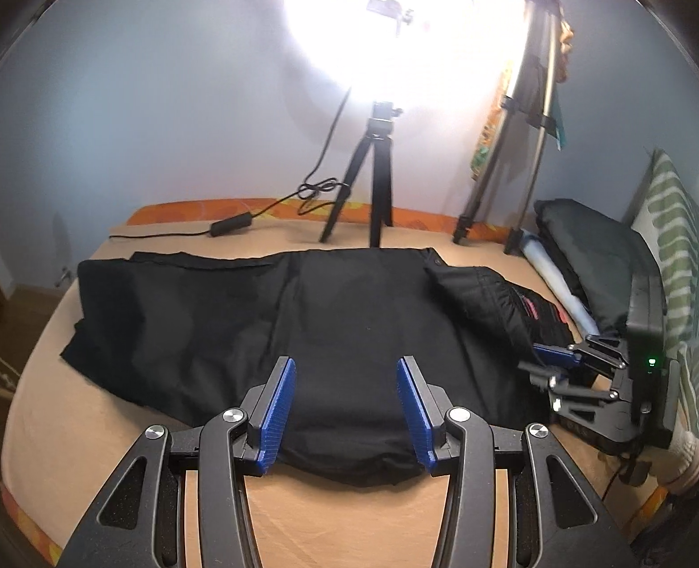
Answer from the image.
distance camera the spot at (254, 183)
Roughly 43.0 cm from the viewpoint.

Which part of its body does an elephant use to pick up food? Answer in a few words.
Its trunk

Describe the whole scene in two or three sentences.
A dark garment is spread out on a tan surface, with a gripper's two blue-tipped fingers in the foreground and another gripper device at the right. Behind it, a small black tripod and a very bright light stand against a pale bluish wall. Folded dark fabric and a green-and-white patterned cushion are at the right edge.

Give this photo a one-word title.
Laundry

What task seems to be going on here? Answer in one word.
Folding

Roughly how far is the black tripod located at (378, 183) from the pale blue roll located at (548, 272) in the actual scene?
Roughly 29.8 cm.

